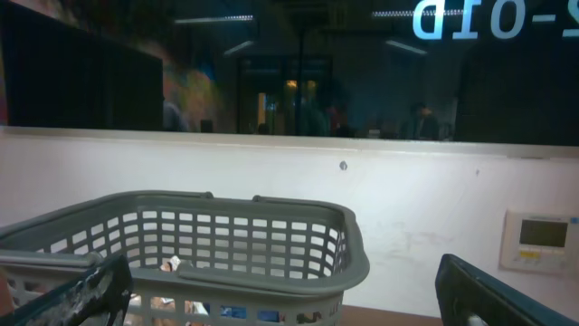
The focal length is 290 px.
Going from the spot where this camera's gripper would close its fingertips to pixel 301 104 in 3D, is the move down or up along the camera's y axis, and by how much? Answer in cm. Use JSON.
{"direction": "up", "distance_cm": 17.5}

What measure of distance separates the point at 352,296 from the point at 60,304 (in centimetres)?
72.2

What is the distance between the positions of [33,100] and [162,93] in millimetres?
413

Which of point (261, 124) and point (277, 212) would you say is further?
point (261, 124)

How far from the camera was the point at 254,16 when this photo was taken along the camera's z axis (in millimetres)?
718

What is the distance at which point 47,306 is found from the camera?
2.45 inches

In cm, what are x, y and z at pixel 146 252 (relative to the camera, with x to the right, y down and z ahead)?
(-27.9, 17.8, 57.8)

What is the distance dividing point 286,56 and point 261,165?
27.2 cm

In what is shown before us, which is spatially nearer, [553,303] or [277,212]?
[277,212]

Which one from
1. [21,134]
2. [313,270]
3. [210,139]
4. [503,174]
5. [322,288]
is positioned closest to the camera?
[322,288]

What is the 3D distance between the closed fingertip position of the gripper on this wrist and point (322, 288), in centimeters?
17.5

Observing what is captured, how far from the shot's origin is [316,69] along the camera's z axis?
70.5cm

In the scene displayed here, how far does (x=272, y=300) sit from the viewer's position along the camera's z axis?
10.46 inches

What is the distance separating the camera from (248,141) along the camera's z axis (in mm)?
715

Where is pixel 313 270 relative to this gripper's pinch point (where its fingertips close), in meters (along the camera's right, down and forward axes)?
(0.048, 0.161, 0.436)

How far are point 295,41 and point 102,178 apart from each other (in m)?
0.618

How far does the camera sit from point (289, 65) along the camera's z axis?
0.716 meters

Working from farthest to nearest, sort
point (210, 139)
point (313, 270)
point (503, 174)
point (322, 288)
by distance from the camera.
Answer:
point (210, 139)
point (503, 174)
point (313, 270)
point (322, 288)

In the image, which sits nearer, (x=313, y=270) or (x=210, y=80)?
(x=313, y=270)

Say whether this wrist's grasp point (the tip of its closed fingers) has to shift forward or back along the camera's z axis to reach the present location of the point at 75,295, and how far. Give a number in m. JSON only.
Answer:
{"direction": "back", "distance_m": 0.026}

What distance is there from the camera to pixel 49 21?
32.22 inches

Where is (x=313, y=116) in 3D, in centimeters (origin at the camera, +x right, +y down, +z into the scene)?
(6.5, -11.1, 71.7)

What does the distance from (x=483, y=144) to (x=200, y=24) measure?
729 millimetres

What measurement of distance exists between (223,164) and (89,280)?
65.1 cm

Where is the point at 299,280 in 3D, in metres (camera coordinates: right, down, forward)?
(0.012, 0.105, 0.261)

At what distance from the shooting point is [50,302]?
2.51 inches

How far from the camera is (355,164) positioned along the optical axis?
66.0 cm
